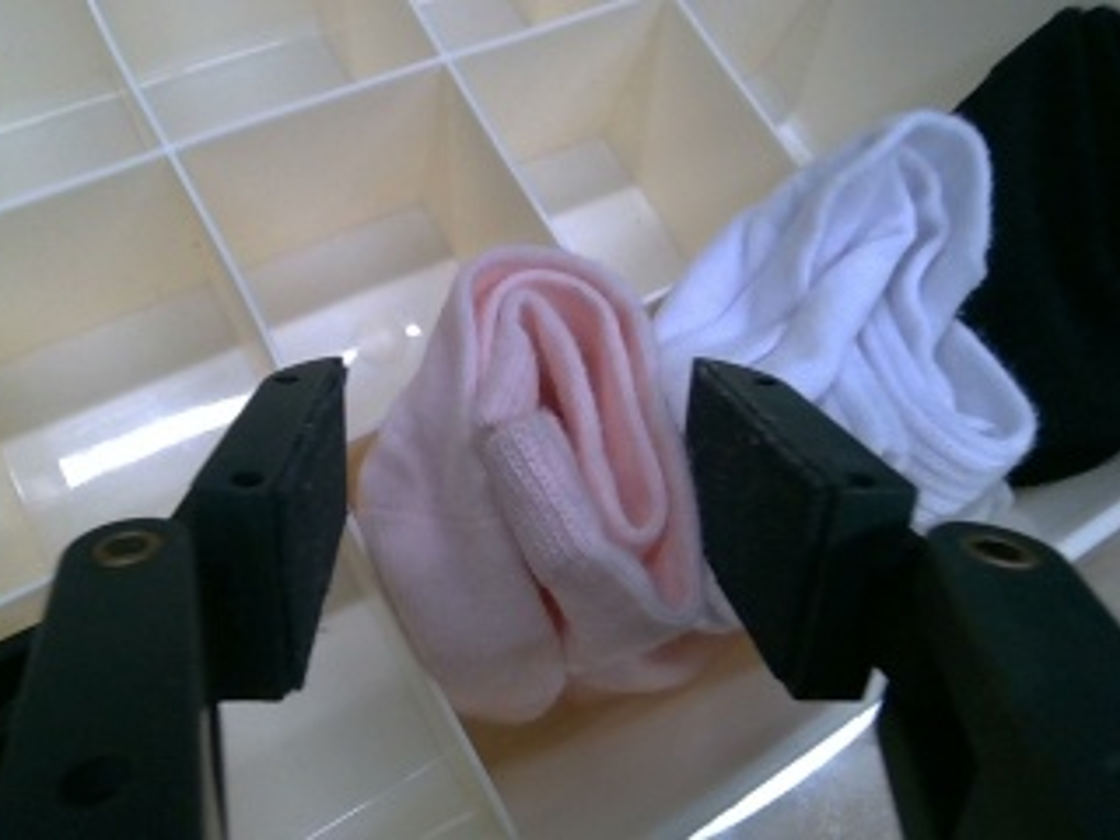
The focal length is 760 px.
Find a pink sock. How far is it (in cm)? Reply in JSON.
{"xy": [530, 502], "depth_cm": 9.6}
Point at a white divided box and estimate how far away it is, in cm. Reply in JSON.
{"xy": [92, 204], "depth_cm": 13.9}
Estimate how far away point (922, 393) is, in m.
0.122
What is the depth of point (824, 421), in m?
0.082
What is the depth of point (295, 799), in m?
0.148
